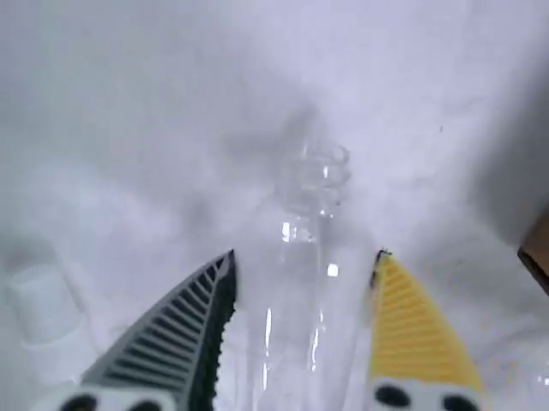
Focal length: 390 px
When you look at this photo, can you tell me which of the two, the surface at (158, 105) or the surface at (284, 350), is positioned farther away from the camera that took it? Answer in JSON. Answer: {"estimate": "surface at (284, 350)"}
Is the surface at (177, 385) or is the surface at (454, 39) the farther one from the camera? Answer in JSON. Answer: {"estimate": "surface at (454, 39)"}
what depth is the surface at (459, 223) at
Answer in millimeters. Answer in JSON. Answer: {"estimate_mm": 134}
Is the surface at (327, 120) at less than 70 millimeters from the camera? Answer in JSON. Answer: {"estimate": false}
Say how far the surface at (327, 120) is from the surface at (459, 223). Answer in millimeters. Answer in JSON. Answer: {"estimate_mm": 60}
From the surface at (458, 221), how far is the surface at (177, 385)? Answer in millimeters. Answer in JSON. Answer: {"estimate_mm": 104}
For this image, determine the depth of the surface at (458, 221). Answer in millimeters. Answer in JSON. Answer: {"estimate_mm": 134}
Could you work out the distance between the surface at (284, 350) and the surface at (454, 39)? Answer in millimeters. Answer in JSON. Answer: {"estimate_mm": 122}
